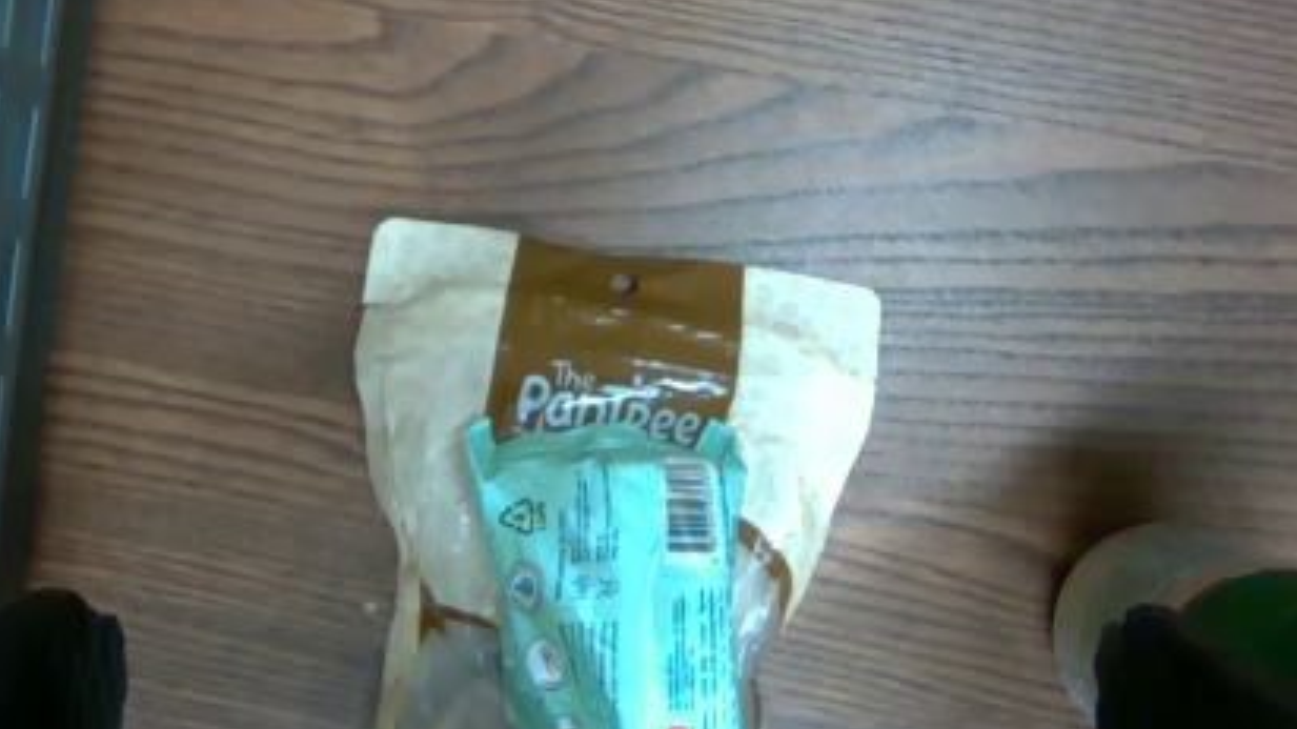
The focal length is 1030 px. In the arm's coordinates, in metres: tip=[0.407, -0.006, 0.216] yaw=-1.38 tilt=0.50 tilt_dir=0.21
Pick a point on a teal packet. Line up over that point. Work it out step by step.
Teal packet: pixel (607, 503)
Where the gripper would land: (600, 442)
Gap right in the image ≈ 0.001 m
Gap up in the image ≈ -0.015 m
Image right, in the arm's axes = (cos(yaw), sin(yaw)) = (cos(-1.38), sin(-1.38)) = (0.190, -0.982)
Image up, in the arm's axes = (-sin(yaw), cos(yaw)) = (0.982, 0.190)
Move = gap right · image right + gap up · image up = 0.001 · (0.190, -0.982) + (-0.015) · (0.982, 0.190) = (-0.015, -0.004) m
Goal = tip + move = (0.407, -0.006) + (-0.015, -0.004) = (0.392, -0.010) m
Distance to move = √((-0.015)² + (-0.004)²) = 0.016 m
Already lined up (within 0.02 m)? 0.016 < 0.02, so yes
